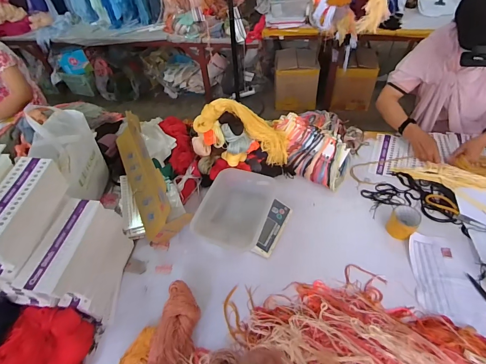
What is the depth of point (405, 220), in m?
0.907
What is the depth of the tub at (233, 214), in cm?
94.3
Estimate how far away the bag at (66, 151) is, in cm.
98.7
